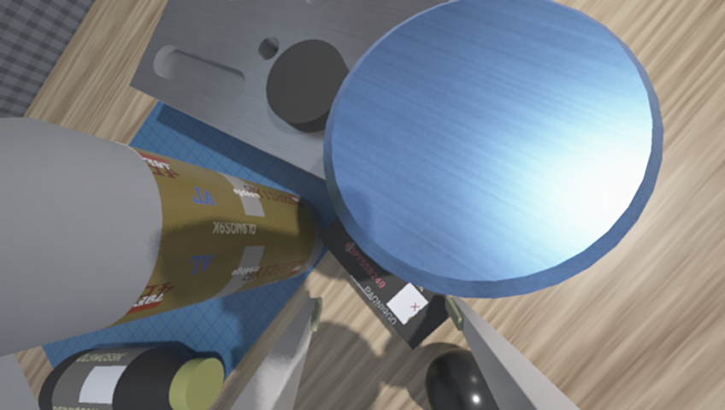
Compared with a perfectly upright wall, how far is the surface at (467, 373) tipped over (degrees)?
40
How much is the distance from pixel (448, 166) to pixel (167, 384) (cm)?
21.9
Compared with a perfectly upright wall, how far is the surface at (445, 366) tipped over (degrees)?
26
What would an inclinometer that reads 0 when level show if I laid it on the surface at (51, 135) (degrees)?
66
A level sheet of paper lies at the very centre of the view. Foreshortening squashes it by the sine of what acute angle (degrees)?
72
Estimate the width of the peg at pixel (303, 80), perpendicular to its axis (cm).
4.4
